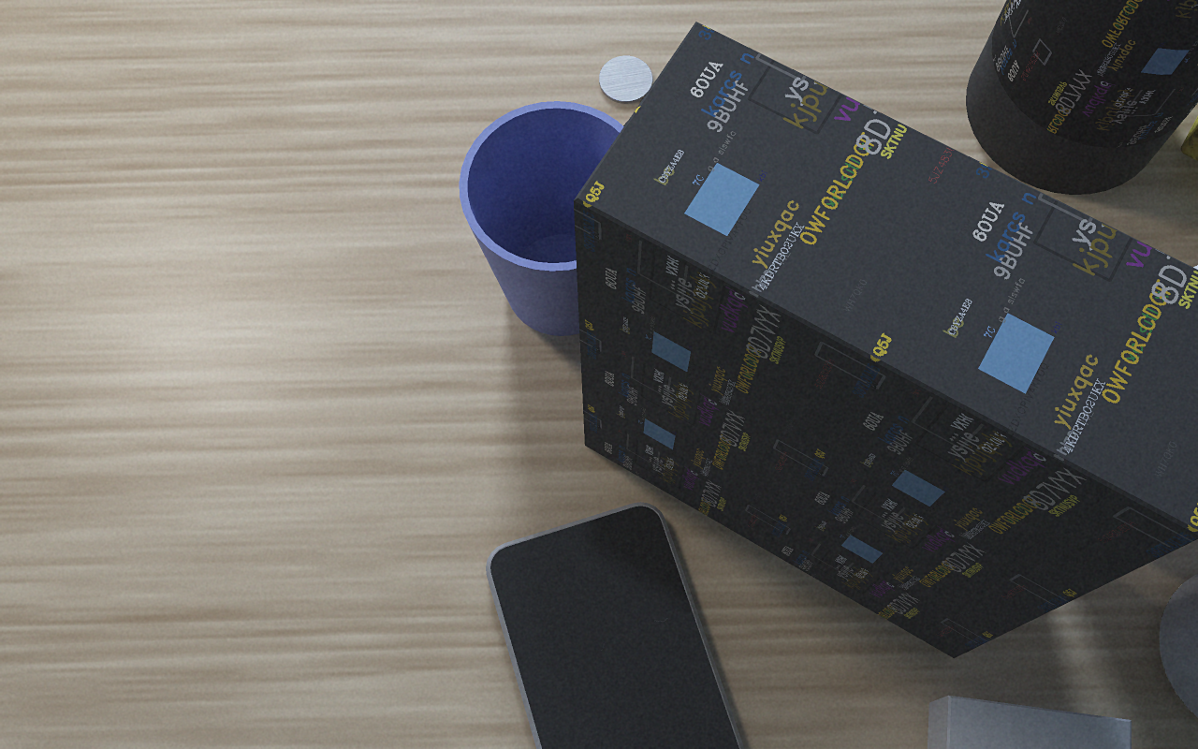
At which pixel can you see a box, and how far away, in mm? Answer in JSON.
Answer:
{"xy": [881, 351], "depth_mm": 292}

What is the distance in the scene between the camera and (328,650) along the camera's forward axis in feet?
1.556

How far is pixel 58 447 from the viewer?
19.80 inches

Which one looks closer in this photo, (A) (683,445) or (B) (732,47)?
(B) (732,47)

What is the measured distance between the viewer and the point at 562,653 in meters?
0.466

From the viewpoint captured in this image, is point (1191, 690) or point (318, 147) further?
point (318, 147)

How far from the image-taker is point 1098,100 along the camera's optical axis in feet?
1.566

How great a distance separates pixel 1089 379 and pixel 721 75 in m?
0.118

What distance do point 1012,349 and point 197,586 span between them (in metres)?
0.331

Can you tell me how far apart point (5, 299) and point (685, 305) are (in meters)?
0.342

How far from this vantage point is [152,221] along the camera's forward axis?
538mm

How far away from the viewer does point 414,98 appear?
560 mm

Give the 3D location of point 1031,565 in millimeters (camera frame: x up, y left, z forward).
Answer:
(-53, -122, 347)

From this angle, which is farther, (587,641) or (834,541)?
(587,641)

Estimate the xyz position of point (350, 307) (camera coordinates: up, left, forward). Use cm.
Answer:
(2.8, 10.5, 52.4)

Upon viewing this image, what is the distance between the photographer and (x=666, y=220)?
304mm

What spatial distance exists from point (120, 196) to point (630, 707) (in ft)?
1.023

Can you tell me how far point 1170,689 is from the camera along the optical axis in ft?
1.537
